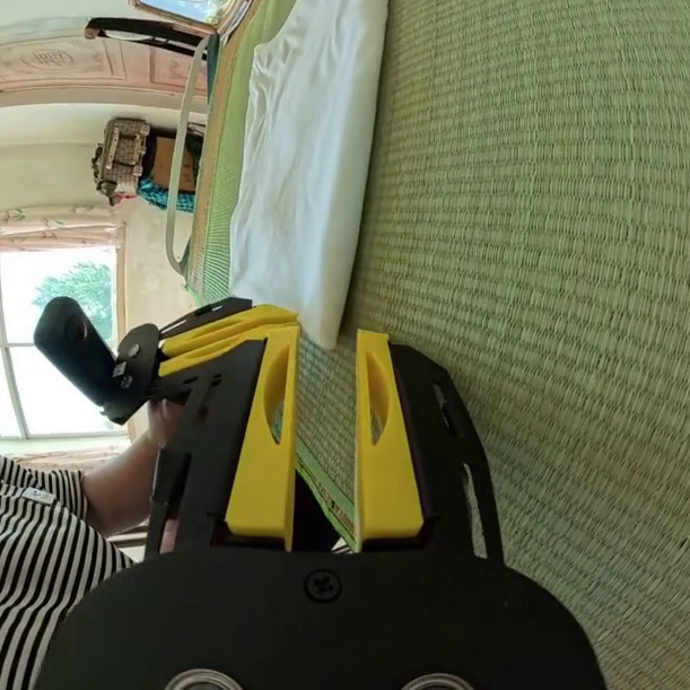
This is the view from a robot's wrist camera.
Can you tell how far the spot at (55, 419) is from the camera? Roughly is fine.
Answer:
287 cm
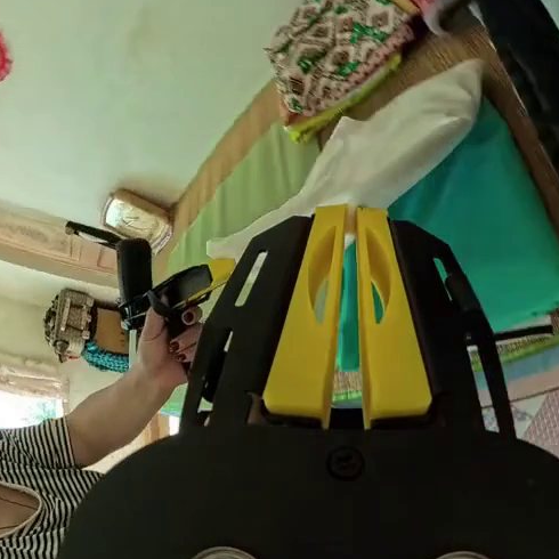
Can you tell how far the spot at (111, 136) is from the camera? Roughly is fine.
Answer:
121 cm
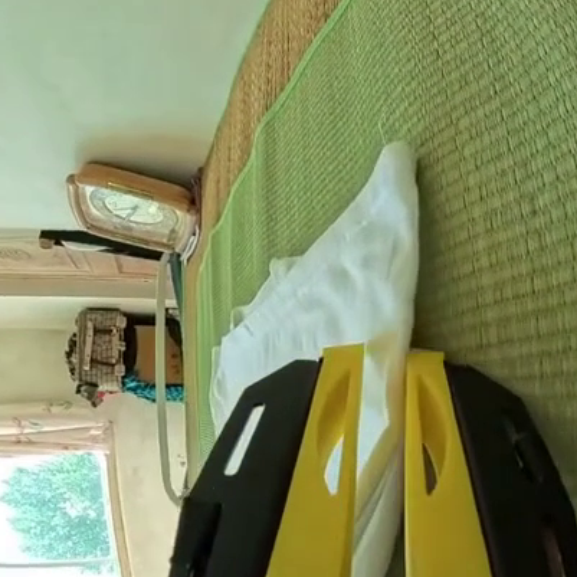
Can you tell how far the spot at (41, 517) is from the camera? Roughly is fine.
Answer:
296 cm
